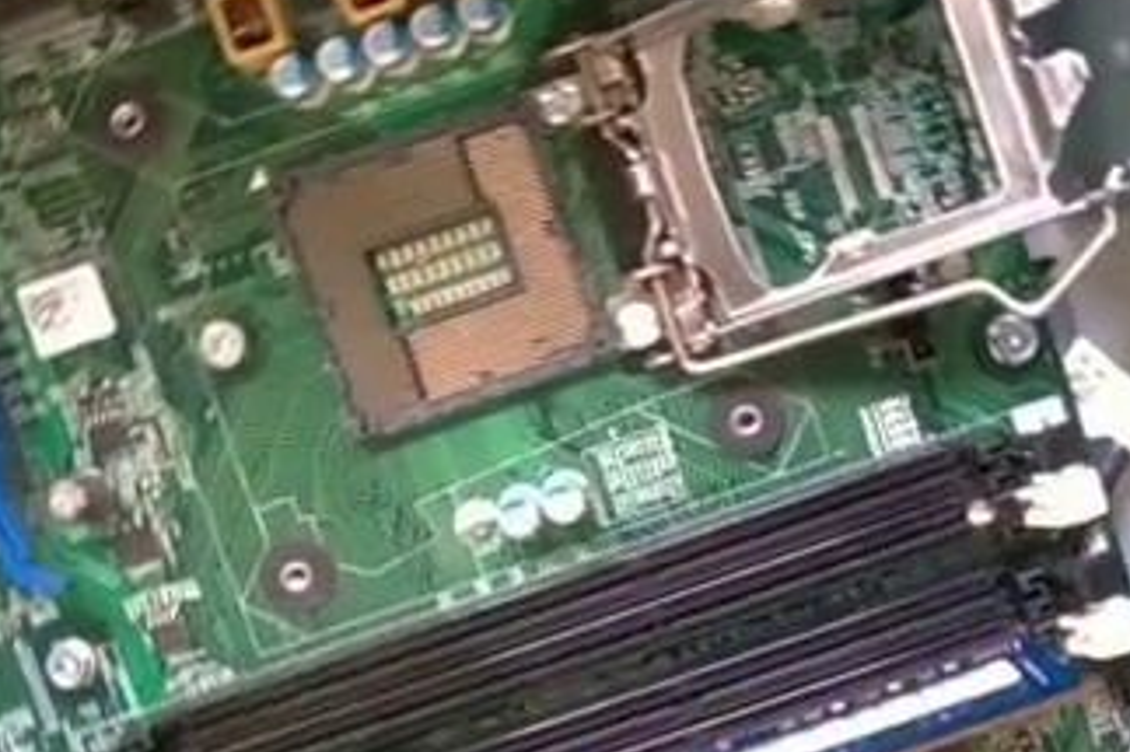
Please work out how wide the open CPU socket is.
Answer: Just about 3.9 cm.
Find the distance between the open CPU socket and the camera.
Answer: It's about 21.4 cm away.
